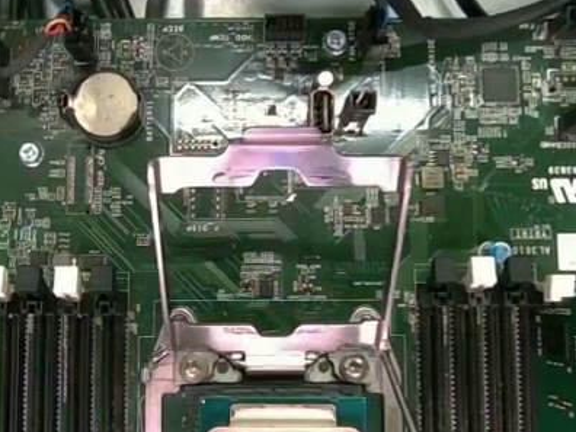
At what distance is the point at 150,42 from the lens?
0.601ft

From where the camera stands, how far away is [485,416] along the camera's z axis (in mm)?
169

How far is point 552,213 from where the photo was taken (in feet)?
0.603

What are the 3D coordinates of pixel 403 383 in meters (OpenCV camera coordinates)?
(0.034, 0.050, 0.171)

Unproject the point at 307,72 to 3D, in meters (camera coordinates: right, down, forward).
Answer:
(0.006, -0.045, 0.185)

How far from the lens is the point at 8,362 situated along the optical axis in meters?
0.162

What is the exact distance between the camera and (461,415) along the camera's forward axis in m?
0.169

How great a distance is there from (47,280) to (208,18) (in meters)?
0.095

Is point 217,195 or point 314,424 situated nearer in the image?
point 314,424

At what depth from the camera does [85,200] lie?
0.174 metres

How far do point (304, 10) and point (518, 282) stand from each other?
0.371 feet

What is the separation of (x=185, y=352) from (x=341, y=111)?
3.45 inches

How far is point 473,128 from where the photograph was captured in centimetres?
18.6

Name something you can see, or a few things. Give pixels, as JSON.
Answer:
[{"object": "cover", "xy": [281, 154]}]

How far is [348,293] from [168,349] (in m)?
0.057

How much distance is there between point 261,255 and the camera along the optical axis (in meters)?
0.175

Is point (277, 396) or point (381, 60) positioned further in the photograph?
point (381, 60)
